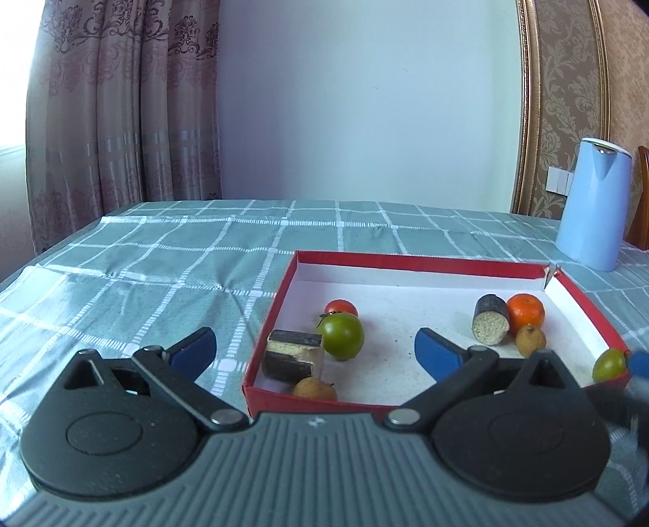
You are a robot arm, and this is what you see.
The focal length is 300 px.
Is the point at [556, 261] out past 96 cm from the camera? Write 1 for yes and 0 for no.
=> 0
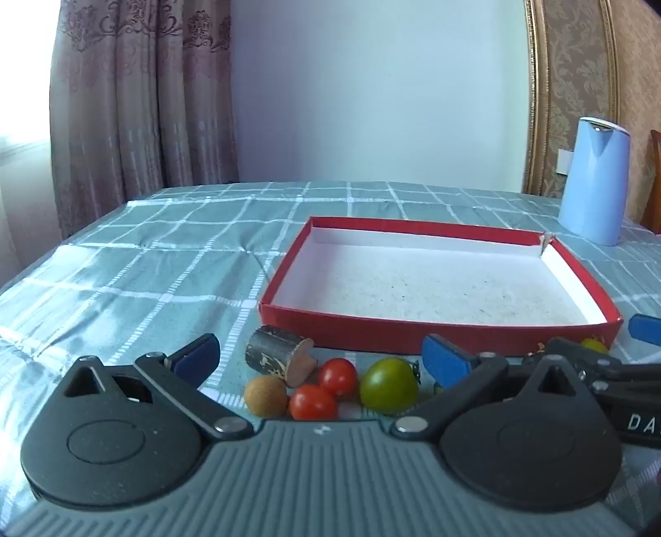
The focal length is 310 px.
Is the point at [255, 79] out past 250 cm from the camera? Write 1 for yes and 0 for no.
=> 0
